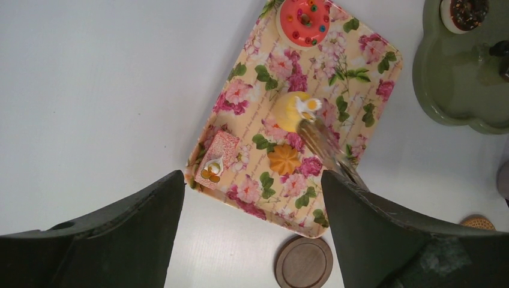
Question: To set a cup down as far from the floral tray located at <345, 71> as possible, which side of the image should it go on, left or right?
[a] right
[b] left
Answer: b

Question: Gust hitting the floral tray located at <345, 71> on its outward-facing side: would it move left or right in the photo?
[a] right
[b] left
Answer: b

